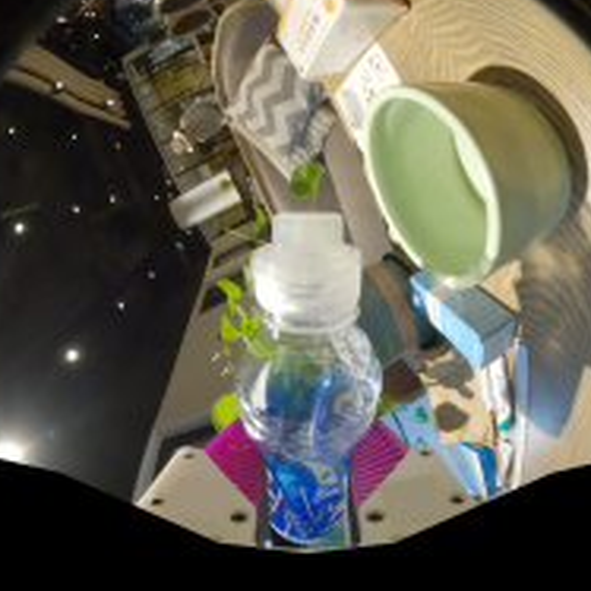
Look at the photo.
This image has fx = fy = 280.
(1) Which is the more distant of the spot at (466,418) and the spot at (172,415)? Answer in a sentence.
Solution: That would be the spot at (172,415).
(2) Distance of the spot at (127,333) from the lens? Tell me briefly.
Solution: Roughly 9.4 ft.
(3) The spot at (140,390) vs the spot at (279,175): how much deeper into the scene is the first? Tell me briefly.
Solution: By about 3.7 ft.
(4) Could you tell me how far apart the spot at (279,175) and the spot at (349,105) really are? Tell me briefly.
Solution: ~3.3 ft
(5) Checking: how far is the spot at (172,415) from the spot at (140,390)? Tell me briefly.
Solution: Somewhere around 2.2 ft.
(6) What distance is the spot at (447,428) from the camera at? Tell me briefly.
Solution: Looks like 1.0 ft.
